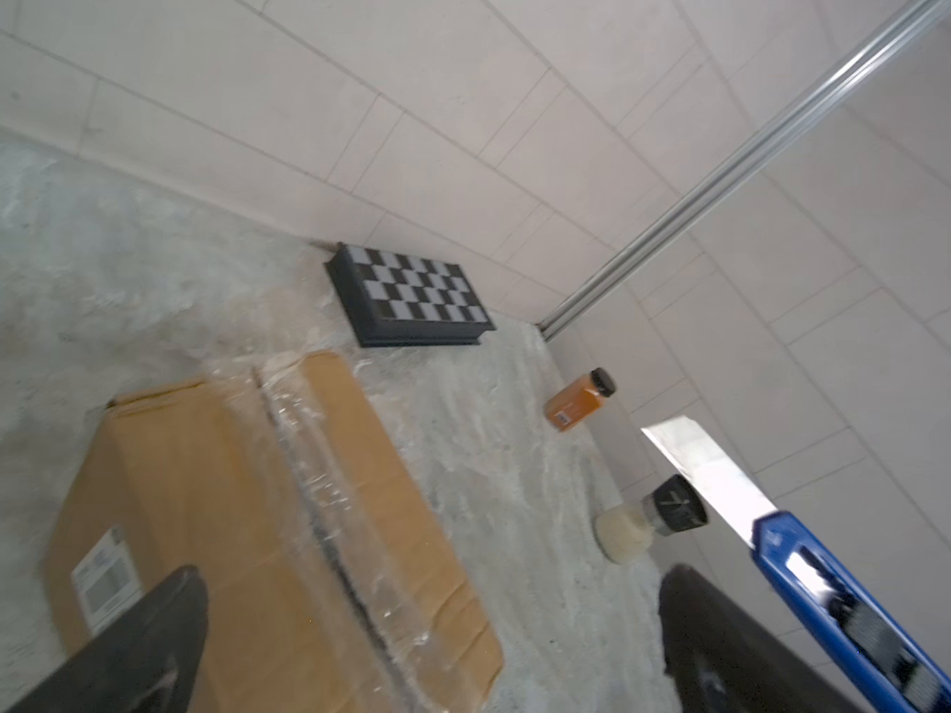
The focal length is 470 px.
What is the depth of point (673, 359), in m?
0.801
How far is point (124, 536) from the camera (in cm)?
18.2
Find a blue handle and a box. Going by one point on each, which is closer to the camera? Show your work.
Blue handle: pixel (788, 550), depth: about 17.8 cm
Box: pixel (241, 475), depth: about 20.3 cm
Compare the depths: 17.8 < 20.3
Closer to the camera: blue handle
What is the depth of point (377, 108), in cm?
53.5
